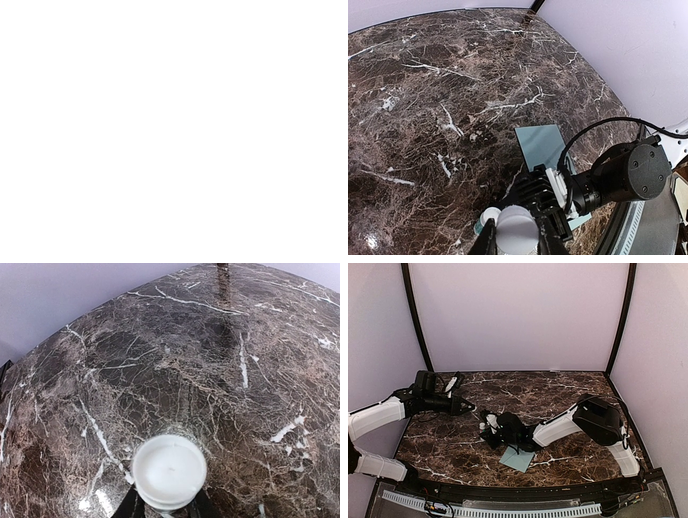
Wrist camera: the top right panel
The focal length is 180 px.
<question>Distance between the white cylinder at (517, 229) and the envelope at (540, 144) please
Roughly is fine. Tell me briefly.</question>
<answer>279mm</answer>
<question>Distance between the spot at pixel (411, 109) and the spot at pixel (495, 25) please
Roughly is fine. Tell me briefly.</question>
<answer>386mm</answer>
<question>Distance between the spot at pixel (640, 228) and the spot at pixel (572, 92) please
Roughly is fine. Tell me briefly.</question>
<answer>452mm</answer>
<question>Distance between the spot at pixel (651, 245) and the spot at pixel (550, 187) please
Roughly is fine. Tell me briefly.</question>
<answer>507mm</answer>
